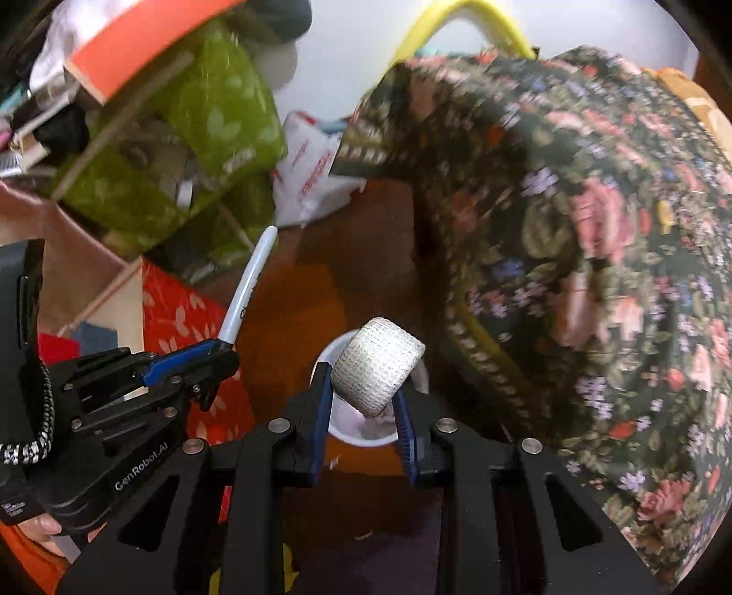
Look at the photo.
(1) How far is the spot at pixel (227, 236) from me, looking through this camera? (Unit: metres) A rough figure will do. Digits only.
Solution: 0.67
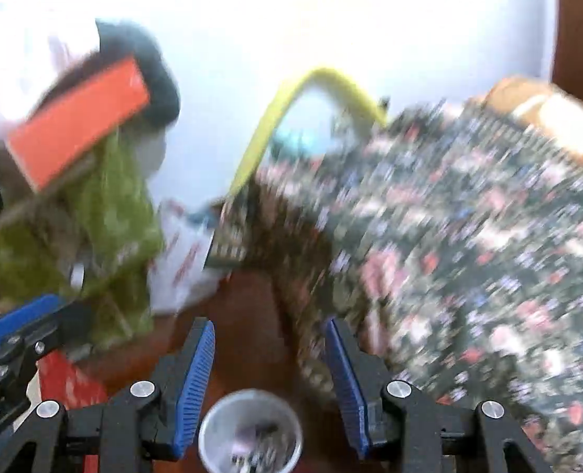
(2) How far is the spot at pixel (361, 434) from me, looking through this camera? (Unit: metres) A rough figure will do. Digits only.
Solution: 0.07
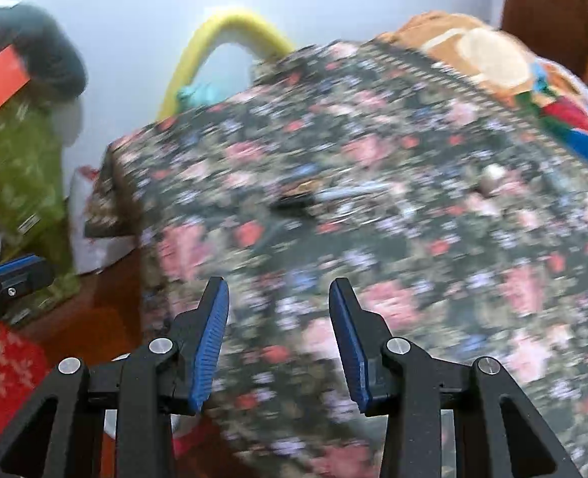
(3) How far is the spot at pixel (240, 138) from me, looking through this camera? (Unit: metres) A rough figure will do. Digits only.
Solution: 0.41
